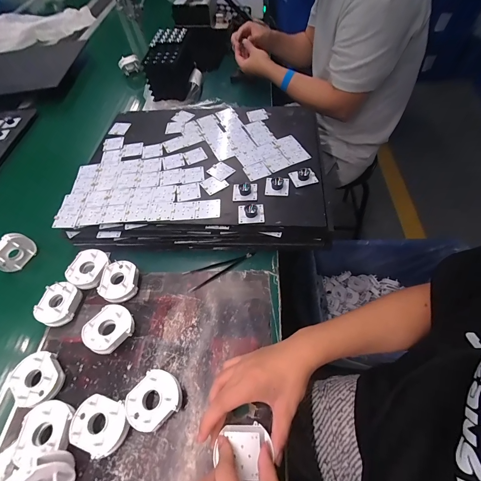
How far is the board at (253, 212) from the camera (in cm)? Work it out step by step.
Edges: (238, 213), (264, 213)
Physical size ≈ 4.5 cm
Size in pixels = 264 - 238 = 26 px
Focal length ≈ 280 px
Distance from the camera = focal length · physical size / size in pixels = 280 · 4.5 / 26 = 48.5 cm
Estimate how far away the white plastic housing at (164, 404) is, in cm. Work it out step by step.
Edges: (175, 378), (132, 427)
Physical size ≈ 9.0 cm
Size in pixels = √((175 - 132)² + (427 - 378)²) = 65 px
Distance from the camera = focal length · physical size / size in pixels = 280 · 9.0 / 65 = 38.8 cm
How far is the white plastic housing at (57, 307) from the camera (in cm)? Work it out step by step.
Edges: (72, 284), (45, 325)
Physical size ≈ 8.3 cm
Size in pixels = √((72 - 45)² + (325 - 284)²) = 49 px
Distance from the camera = focal length · physical size / size in pixels = 280 · 8.3 / 49 = 47.4 cm
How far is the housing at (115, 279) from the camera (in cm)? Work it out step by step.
Edges: (118, 260), (117, 303)
Physical size ≈ 7.4 cm
Size in pixels = √((118 - 117)² + (303 - 260)²) = 43 px
Distance from the camera = focal length · physical size / size in pixels = 280 · 7.4 / 43 = 48.2 cm
